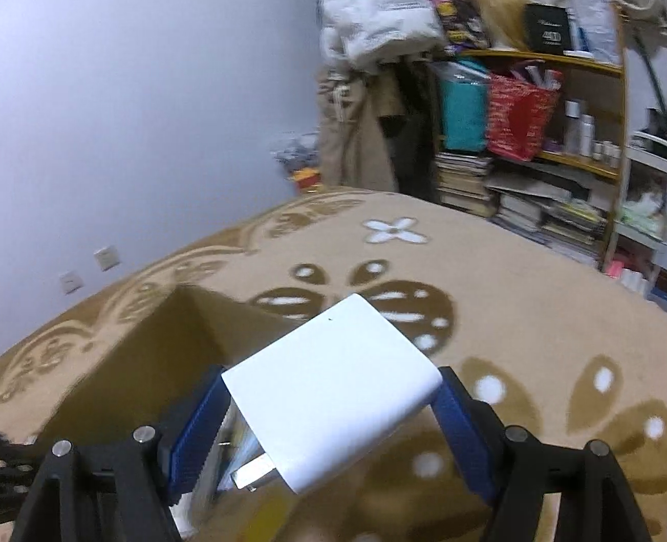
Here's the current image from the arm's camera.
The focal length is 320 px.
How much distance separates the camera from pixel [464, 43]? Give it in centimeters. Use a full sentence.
From the lens, pixel [464, 43] is about 76.4 cm away.
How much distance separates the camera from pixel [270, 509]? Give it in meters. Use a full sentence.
Seen from the camera, pixel [270, 509] lies at a depth of 0.141 m.
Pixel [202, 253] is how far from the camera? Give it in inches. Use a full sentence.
From the viewpoint of this photo, pixel [202, 253] is 20.6 in away.
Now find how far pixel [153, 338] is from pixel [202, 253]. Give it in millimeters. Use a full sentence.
The segment joining pixel [202, 253] and pixel [153, 338] has a length of 335 mm.
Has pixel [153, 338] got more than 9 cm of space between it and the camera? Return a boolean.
true
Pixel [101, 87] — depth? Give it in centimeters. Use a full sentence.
The distance from the camera to pixel [101, 87] is 79.1 cm.
